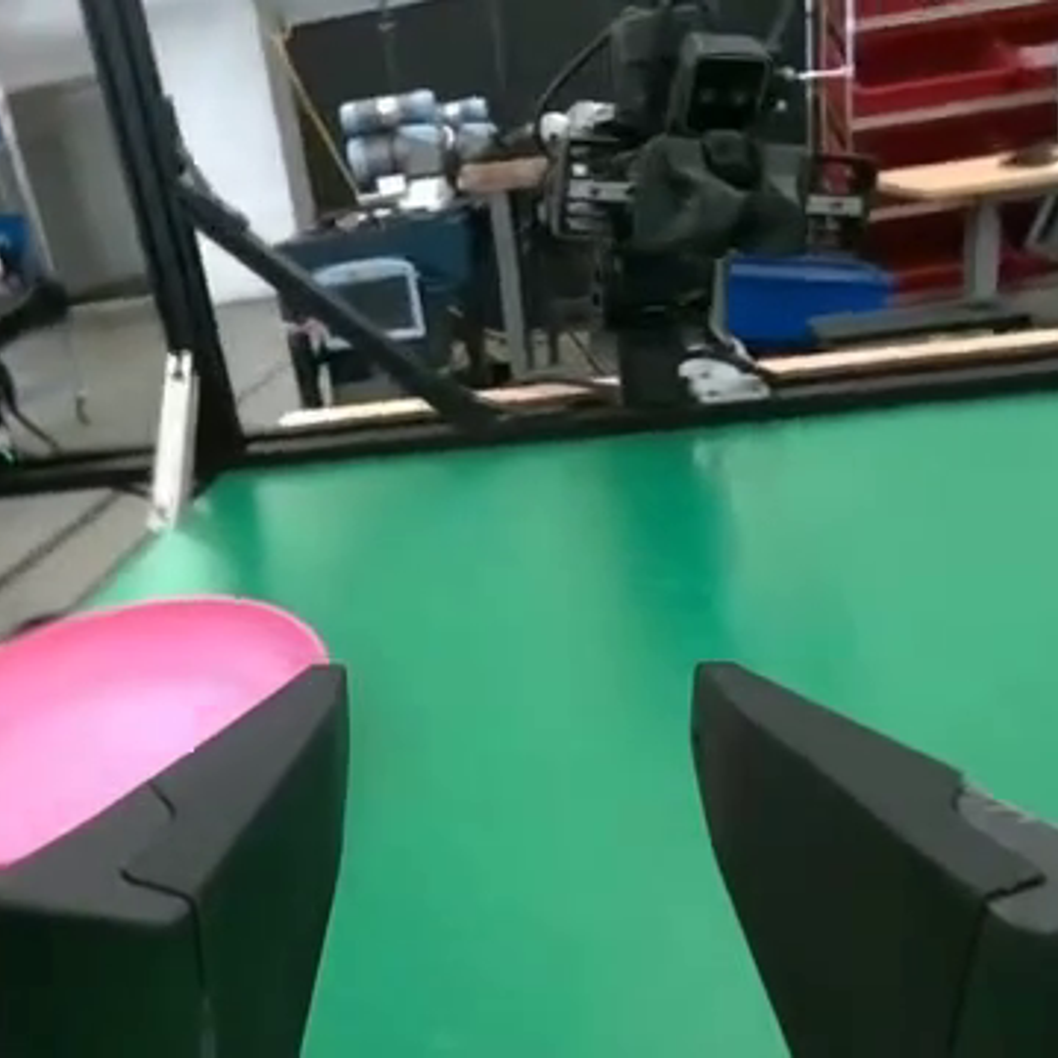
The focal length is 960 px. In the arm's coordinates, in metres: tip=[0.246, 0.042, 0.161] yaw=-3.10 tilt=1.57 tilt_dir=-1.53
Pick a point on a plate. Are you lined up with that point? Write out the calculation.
Plate: at (92, 721)
Where the gripper would land if it went straight down: below the picture
Error right in the picture ≈ -0.201 m
Error up in the picture ≈ 0.286 m
Picture right, in the arm's axes = (cos(yaw), sin(yaw)) = (cos(-3.10), sin(-3.10)) = (-0.999, -0.042)
Picture up, in the arm's axes = (-sin(yaw), cos(yaw)) = (0.042, -0.999)
Move = error right × picture right + error up × picture up = -0.201 × (-0.999, -0.042) + 0.286 × (0.042, -0.999) = (0.213, -0.277) m
Goal = tip + move = (0.246, 0.042) + (0.213, -0.277) = (0.459, -0.235) m
Length of the move = √(0.213² + (-0.277)²) = 0.349 m
Lined up (within 0.02 m)? 0.349 ≥ 0.02, so no
